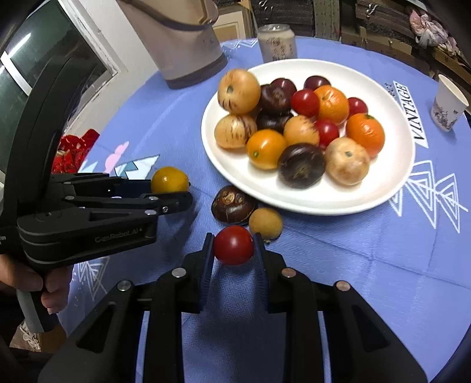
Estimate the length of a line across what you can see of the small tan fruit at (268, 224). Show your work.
Physical span ≈ 3.0 cm
Edge pixels: (250, 214), (281, 232)
Span in the image = √((281 − 250)² + (232 − 214)²) = 36 px
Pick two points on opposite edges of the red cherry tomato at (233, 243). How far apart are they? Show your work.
Physical span ≈ 2.6 cm
Edge pixels: (233, 225), (233, 265)
Span in the image = 265 − 225 = 40 px
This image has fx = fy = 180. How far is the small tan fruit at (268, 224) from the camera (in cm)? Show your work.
Depth = focal length × physical span / span in the image = 180 × 3.0 / 36 = 15.0 cm
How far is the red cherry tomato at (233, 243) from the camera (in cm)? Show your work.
Depth = focal length × physical span / span in the image = 180 × 2.6 / 40 = 11.7 cm
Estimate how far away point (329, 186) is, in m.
0.151
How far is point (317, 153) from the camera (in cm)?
13.1
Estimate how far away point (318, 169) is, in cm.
13.7
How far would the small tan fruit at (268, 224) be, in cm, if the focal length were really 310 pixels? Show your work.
Depth = focal length × physical span / span in the image = 310 × 3.0 / 36 = 25.8 cm
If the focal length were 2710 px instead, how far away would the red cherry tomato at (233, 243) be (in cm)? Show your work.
Depth = focal length × physical span / span in the image = 2710 × 2.6 / 40 = 176.2 cm
